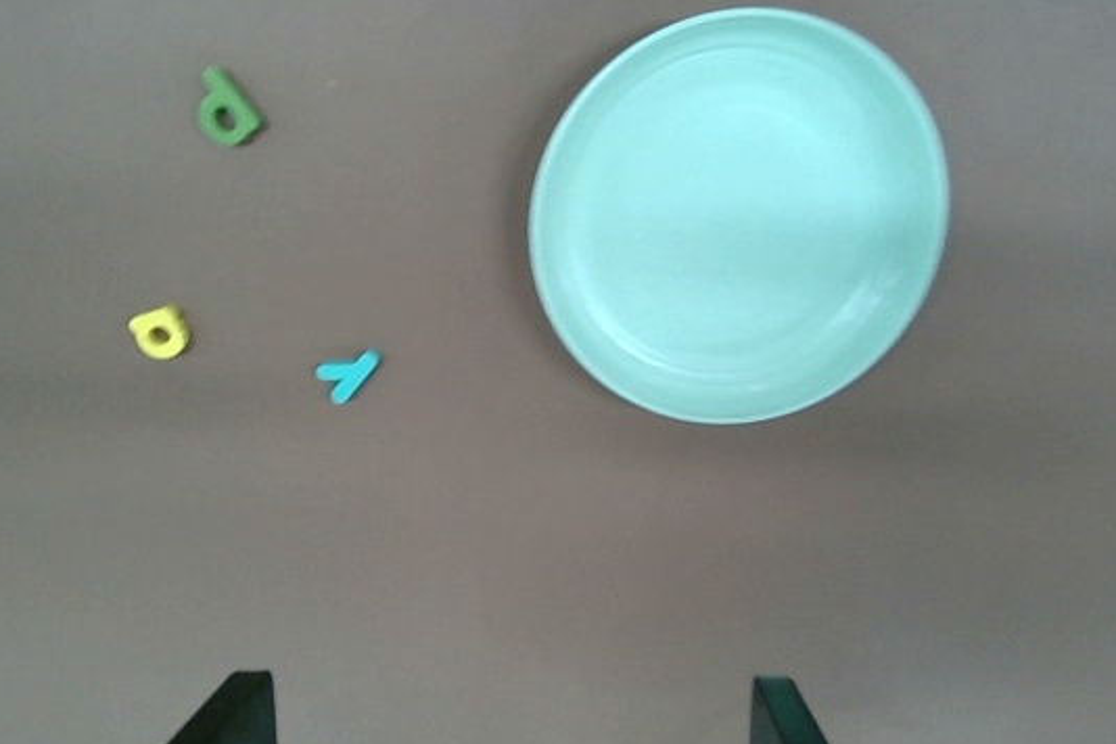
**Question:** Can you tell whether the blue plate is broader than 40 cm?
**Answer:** No.

